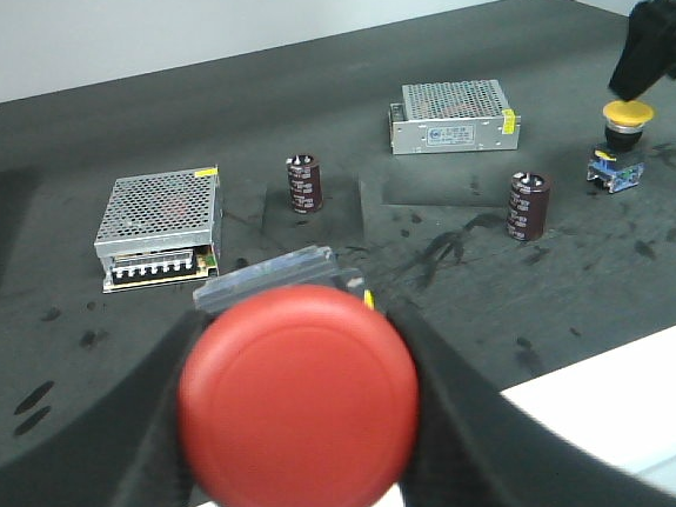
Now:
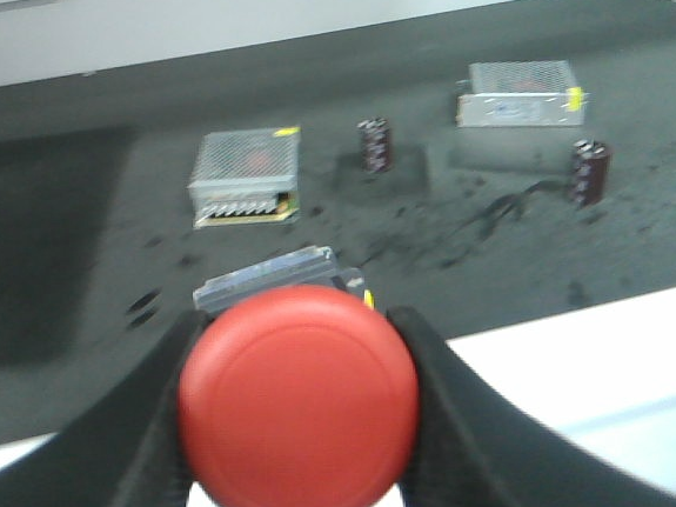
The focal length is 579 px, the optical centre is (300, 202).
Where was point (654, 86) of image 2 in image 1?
[586, 101]
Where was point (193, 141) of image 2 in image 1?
[101, 187]
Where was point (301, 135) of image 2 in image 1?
[221, 177]
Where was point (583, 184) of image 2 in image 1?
[523, 219]
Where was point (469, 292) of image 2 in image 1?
hidden
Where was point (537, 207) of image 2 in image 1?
[478, 246]
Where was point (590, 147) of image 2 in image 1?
[528, 180]
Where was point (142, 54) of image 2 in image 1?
[49, 84]
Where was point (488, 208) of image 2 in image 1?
[426, 250]
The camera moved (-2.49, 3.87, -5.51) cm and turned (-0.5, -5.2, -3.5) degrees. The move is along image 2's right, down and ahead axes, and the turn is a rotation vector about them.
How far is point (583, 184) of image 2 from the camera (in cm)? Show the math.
In image 1: (523, 219)
Lens distortion: small
With the camera's turn undone = (523, 219) rotated by (0.5, 5.2, 3.5) degrees = (584, 230)
Disparity in y = 230 - 184 = 46 px
Pixels from centre = 230 - 202 = 28 px
Depth = (focal length * move down - pixels from centre * move ahead) / disparity = (579 * 3.87 - 28 * (-5.51)) / 46 = (2240.73 - (-154.28)) / 46 = 2395.01 / 46 = 52.1 cm
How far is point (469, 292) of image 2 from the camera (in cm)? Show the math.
In image 1: hidden, so can't triangulate
Estimated depth ~ 44.3 cm
